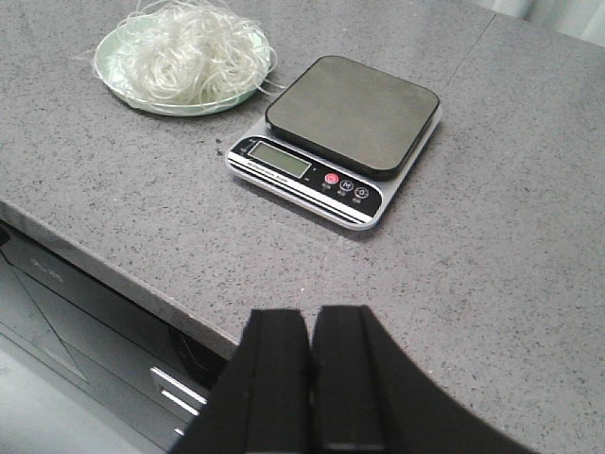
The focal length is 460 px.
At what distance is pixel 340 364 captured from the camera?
0.089 m

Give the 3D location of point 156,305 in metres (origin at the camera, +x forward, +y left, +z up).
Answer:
(0.348, 0.107, -0.066)

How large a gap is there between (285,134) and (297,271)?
5.17 inches

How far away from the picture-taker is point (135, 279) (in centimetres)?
34.5

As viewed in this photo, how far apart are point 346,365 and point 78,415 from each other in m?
1.191

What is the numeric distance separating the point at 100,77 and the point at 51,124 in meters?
0.066

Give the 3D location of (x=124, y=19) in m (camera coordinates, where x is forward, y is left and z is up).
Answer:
(0.583, 0.217, 0.244)

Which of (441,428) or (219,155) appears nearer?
(441,428)

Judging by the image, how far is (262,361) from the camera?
0.289ft

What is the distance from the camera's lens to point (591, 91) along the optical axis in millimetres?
576

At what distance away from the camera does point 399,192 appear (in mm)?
430

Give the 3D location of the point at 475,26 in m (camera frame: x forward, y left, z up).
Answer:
(0.658, -0.247, 0.265)

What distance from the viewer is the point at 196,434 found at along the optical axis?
0.070 metres

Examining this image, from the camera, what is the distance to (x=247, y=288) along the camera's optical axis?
34.9 cm

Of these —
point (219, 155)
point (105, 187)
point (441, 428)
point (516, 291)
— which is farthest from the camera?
point (219, 155)

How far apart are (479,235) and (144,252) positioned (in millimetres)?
280

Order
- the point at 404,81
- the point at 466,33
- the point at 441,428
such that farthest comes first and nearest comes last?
the point at 466,33
the point at 404,81
the point at 441,428

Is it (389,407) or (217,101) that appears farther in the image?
(217,101)

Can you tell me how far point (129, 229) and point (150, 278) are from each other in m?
0.052

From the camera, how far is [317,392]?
8.3 centimetres

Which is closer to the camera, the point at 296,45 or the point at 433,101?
the point at 433,101

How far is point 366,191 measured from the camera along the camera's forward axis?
39.6 cm

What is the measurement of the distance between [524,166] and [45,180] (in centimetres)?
44.8
